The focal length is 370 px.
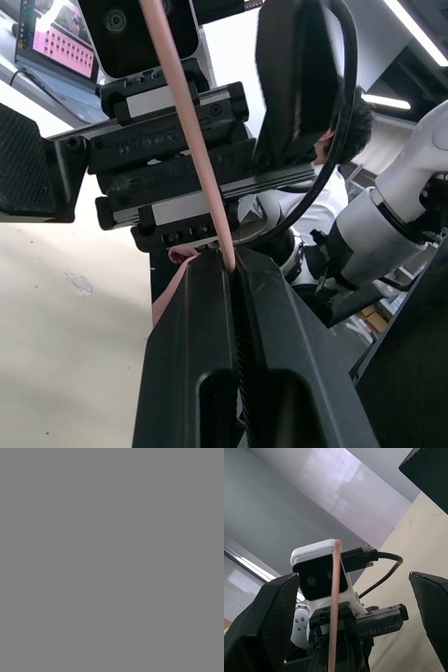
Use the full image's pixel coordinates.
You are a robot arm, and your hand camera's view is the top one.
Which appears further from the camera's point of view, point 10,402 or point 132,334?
point 132,334

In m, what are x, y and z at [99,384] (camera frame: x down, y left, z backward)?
(0.095, 0.074, -0.212)

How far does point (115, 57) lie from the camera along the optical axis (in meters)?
0.141

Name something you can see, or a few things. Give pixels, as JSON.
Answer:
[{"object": "pink strap", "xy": [191, 140]}]

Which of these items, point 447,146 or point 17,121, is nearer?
point 17,121

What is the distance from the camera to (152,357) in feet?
0.206

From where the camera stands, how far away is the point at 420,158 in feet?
0.887

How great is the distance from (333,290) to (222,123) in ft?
0.806

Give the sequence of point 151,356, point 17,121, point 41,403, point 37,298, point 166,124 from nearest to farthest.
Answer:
point 151,356, point 17,121, point 166,124, point 41,403, point 37,298

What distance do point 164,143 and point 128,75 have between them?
0.121 feet

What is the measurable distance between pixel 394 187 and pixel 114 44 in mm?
232

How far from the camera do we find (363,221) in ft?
1.005

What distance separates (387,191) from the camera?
0.960ft

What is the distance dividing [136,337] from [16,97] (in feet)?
1.504

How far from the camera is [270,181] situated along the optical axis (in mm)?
128

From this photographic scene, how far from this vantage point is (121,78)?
0.140m

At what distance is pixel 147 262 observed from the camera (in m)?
0.377

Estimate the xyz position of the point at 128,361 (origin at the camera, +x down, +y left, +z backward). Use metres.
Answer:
(0.093, 0.065, -0.244)
